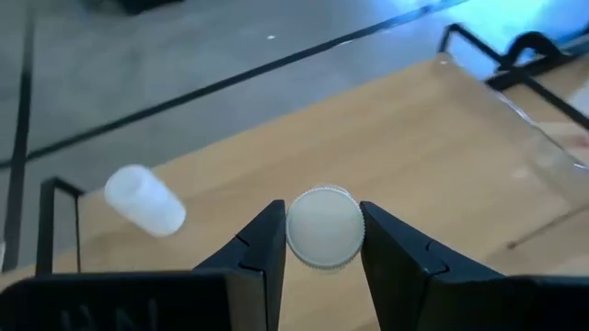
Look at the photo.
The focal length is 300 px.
What depth would a depth sensor at the camera report for the pale bottle located at (x=324, y=227)? No need to be exact.
97 millimeters.
How far would I have to move to get from the pale bottle located at (x=324, y=227) to the spot at (x=544, y=222) in a straight line? No need to be exact.
220 millimeters.
Looking at this photo, what's the depth of the spot at (x=293, y=245)? No need to be exact.
95 millimeters.
Check whether the distance from the camera to the spot at (x=411, y=279) exceeds 30 millimeters. Write 1 for yes and 0 for no.
1
What distance is there between the spot at (x=293, y=245) and the spot at (x=497, y=244)? No need to be exact.
196 millimeters.
how far past the spot at (x=544, y=222) is the spot at (x=69, y=150), depth-wise
No need to be exact.
1373 millimeters.
Please report the distance between the lens and the spot at (x=546, y=241). No need to be exact.
226 millimeters.
